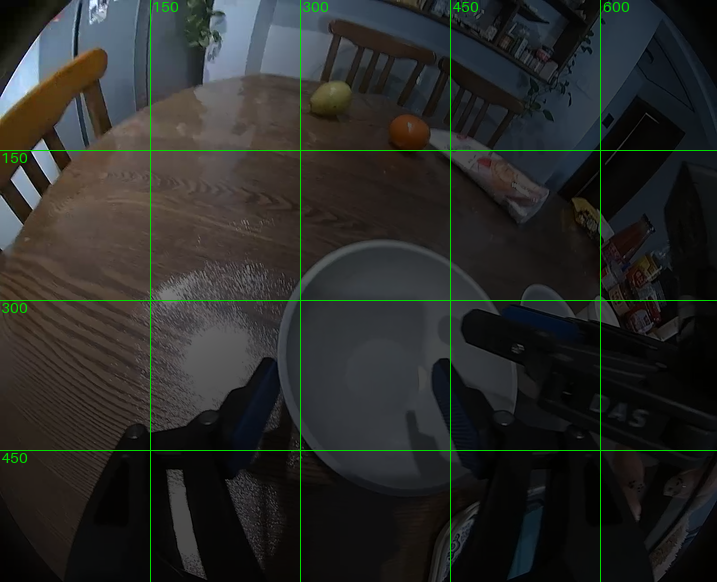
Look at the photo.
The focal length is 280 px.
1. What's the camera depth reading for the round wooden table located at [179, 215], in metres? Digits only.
0.193
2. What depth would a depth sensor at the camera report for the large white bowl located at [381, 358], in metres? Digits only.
0.181
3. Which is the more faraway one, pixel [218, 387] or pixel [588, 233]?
pixel [588, 233]
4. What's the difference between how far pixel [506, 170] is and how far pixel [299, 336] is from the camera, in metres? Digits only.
0.212
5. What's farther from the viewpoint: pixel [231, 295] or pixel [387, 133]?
pixel [387, 133]
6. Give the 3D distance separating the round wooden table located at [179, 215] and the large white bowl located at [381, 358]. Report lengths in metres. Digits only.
0.203
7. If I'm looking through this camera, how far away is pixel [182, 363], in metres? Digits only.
0.142
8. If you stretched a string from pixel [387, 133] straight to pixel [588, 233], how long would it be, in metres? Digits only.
0.583
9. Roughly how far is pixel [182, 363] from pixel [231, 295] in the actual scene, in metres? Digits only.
0.059
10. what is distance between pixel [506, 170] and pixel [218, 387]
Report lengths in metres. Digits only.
0.444
